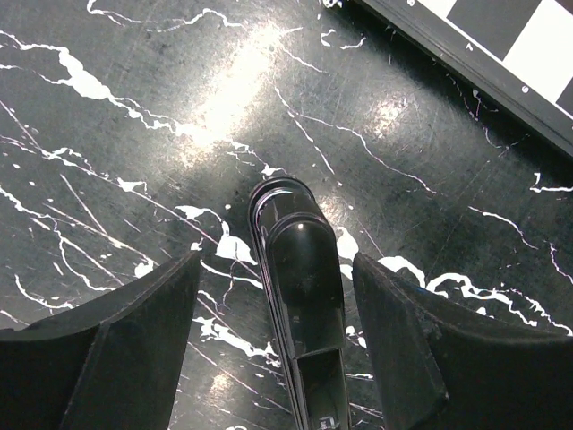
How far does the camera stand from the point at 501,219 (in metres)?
0.204

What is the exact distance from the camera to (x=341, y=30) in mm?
174

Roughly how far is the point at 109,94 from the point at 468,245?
0.210 m

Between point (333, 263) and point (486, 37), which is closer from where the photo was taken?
point (333, 263)

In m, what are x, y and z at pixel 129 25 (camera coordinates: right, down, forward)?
(-0.071, -0.091, 0.163)

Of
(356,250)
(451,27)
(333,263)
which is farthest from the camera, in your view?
(356,250)

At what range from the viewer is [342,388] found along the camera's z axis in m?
0.159

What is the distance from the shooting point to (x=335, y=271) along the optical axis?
13.5 centimetres

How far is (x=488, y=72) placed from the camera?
6.47 inches

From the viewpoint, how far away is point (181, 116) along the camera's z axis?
174 millimetres

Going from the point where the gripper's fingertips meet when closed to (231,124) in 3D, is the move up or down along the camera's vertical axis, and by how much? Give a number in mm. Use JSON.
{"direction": "up", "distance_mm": 65}

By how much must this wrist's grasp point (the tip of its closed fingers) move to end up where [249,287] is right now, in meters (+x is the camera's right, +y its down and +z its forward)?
(-0.015, 0.020, 0.044)

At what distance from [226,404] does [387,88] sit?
199 millimetres

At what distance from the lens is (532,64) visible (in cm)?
16.6

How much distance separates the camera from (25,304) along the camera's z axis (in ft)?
0.597

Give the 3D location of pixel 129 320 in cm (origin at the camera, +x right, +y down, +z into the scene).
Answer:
(-3.4, 2.3, 7.9)

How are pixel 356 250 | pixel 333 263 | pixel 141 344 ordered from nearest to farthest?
pixel 141 344 → pixel 333 263 → pixel 356 250

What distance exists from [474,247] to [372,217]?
0.067m

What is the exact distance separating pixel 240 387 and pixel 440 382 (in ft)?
0.528

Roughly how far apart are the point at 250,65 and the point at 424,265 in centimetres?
14.6

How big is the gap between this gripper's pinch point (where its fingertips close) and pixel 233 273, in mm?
50

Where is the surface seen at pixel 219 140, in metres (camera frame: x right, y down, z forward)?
(-0.030, -0.039, 0.178)

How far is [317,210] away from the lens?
5.45 inches

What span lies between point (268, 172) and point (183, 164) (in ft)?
0.141

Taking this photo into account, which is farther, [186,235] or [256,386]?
[256,386]

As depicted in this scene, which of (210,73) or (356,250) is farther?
(356,250)

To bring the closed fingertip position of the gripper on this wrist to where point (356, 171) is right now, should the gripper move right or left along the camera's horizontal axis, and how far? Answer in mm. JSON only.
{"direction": "right", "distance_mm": 43}
